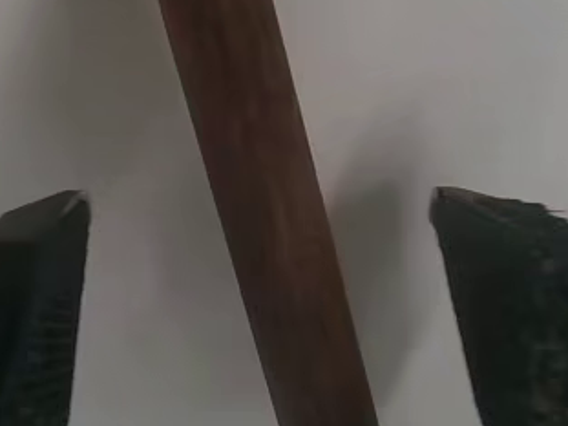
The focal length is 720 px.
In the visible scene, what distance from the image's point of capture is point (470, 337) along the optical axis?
0.327 ft

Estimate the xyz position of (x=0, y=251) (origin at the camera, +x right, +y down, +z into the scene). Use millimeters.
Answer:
(-32, 4, 79)

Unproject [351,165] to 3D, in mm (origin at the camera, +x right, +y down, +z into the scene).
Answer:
(11, -8, 121)

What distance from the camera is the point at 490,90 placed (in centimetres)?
12.4

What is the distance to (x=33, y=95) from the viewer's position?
0.381 ft

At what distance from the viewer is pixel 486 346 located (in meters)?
0.093

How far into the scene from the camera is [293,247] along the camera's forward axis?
8.7 centimetres

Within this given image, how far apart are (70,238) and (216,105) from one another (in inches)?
1.12

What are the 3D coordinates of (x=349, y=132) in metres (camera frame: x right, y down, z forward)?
(0.011, -0.013, 0.121)

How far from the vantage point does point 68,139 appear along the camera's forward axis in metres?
0.116

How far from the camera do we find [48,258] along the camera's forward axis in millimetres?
82

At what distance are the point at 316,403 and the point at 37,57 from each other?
0.071 m

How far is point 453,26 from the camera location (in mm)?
122

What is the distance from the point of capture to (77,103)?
11.6 centimetres
